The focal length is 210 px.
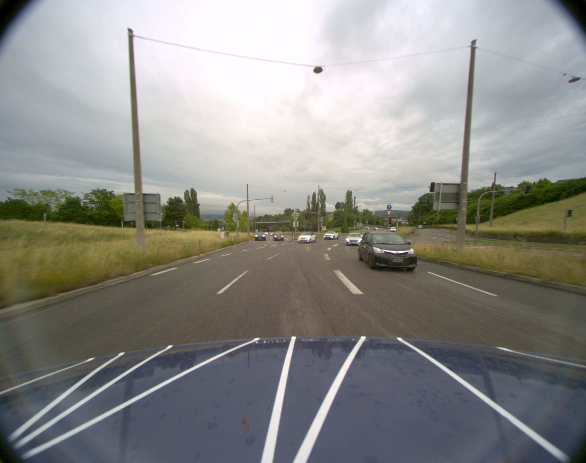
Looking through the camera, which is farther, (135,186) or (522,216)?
(522,216)

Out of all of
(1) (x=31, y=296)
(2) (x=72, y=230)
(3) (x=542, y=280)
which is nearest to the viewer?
(1) (x=31, y=296)

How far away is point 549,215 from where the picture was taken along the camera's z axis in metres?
32.7

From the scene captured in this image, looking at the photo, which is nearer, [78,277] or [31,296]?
[31,296]

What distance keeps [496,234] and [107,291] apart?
46104mm

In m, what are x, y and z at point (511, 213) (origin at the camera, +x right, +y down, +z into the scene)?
(51.67, -4.71, 48.90)

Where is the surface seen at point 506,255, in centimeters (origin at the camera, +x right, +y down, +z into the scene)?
(907, 93, 881)

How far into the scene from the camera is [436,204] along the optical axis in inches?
465

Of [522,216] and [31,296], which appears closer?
[31,296]

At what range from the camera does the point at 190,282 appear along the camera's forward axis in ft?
23.1

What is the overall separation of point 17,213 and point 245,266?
7019 centimetres

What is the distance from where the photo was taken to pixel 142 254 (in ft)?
33.7

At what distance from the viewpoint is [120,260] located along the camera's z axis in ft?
28.8

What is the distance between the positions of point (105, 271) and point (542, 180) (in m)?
113

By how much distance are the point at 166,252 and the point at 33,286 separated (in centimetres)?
560

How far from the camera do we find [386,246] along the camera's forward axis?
889cm

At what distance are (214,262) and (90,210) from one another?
63.7 m

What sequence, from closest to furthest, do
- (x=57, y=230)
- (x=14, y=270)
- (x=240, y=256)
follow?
(x=14, y=270) < (x=240, y=256) < (x=57, y=230)

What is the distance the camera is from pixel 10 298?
15.1 ft

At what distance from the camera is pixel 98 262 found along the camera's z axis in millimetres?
7846

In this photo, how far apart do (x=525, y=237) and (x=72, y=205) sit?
89.1 meters

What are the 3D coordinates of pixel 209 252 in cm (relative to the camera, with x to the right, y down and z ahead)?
(-640, 139, 1565)

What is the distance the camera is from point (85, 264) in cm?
690
